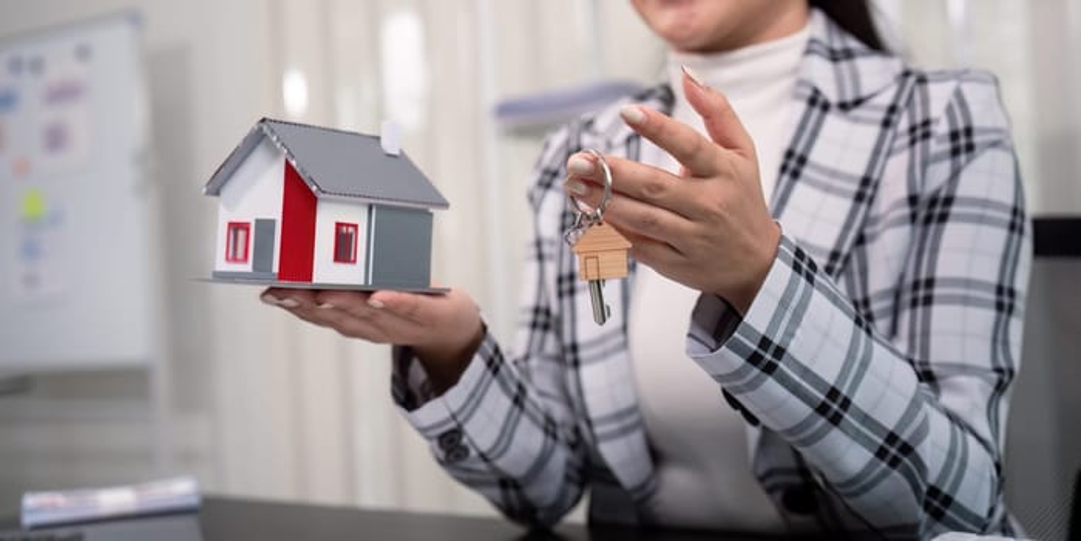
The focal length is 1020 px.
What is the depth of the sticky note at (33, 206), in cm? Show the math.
Endpoints: (33, 188), (33, 221)
Physical size ≈ 7.6 cm
Apparent size = 221 − 188 = 33 px
Depth = focal length × physical size ÷ apparent size = 1020 × 7.6 ÷ 33 = 234.9 cm
